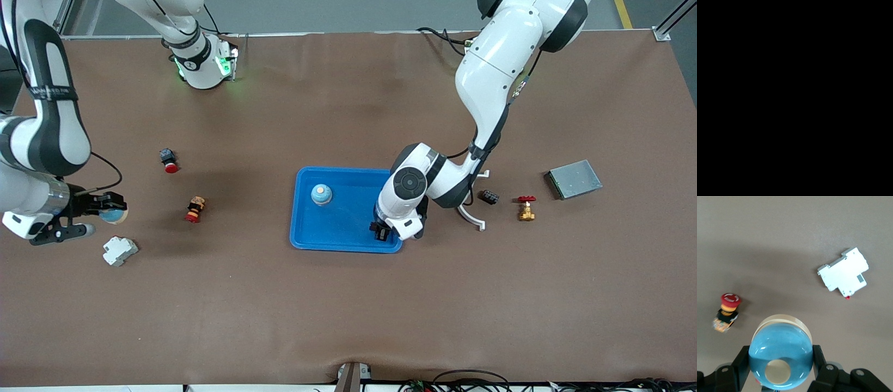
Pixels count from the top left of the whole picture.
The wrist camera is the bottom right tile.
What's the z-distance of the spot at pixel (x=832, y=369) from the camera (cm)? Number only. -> 11.1
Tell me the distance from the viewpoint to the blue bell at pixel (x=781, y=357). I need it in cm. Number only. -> 12.4
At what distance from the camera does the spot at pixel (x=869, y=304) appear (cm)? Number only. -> 32.1
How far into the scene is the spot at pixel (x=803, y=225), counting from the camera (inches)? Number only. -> 11.3
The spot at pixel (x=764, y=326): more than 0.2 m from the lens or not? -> no
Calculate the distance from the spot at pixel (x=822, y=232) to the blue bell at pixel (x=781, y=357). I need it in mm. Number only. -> 239
